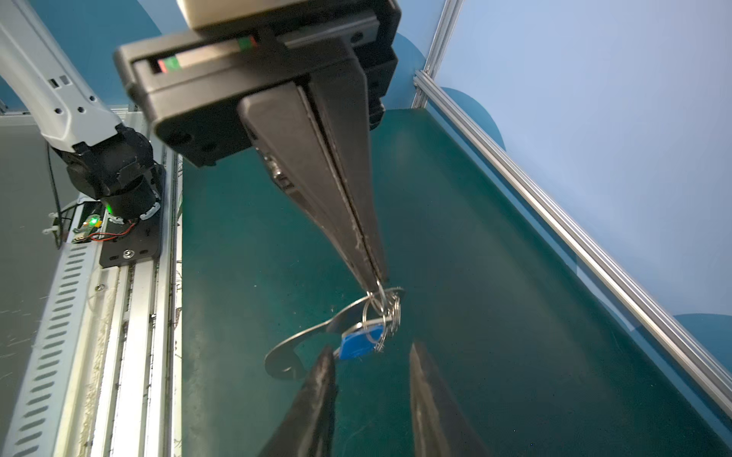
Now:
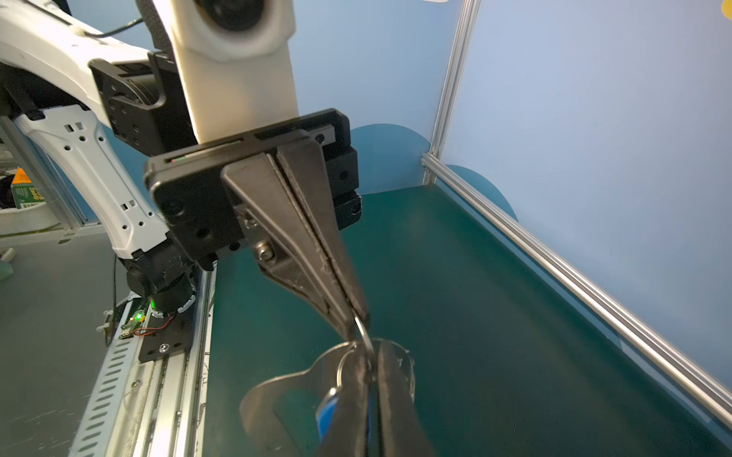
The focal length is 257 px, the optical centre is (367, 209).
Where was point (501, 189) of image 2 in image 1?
[496, 118]
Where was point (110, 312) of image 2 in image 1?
[56, 214]
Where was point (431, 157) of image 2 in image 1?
[425, 77]
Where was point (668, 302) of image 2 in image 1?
[631, 235]
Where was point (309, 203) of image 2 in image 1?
moved
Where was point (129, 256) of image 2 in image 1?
[69, 149]
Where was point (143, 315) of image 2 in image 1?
[99, 220]
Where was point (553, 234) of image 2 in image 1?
[538, 168]
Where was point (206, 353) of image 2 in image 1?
[178, 261]
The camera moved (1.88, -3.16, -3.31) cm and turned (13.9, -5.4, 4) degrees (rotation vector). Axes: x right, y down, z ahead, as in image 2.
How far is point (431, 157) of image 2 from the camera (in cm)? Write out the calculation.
In image 1: (425, 77)
Lens distortion: small, but non-square pixels can throw off triangulation
Estimated depth ≈ 90.5 cm
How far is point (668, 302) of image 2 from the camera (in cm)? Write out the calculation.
In image 1: (631, 235)
Lens distortion: small
Corrected for the turn = (631, 235) rotated by (-13.9, 5.4, -4) degrees = (706, 285)
Disparity in x = 706 - 668 = 38 px
Pixels from centre = 706 - 367 = 339 px
Depth = (focal length * move right - pixels from centre * move ahead) / disparity = (257 * 1.88 - 339 * (-3.31)) / 38 = (483.16 - (-1122.09)) / 38 = 1605.25 / 38 = 42.2 cm
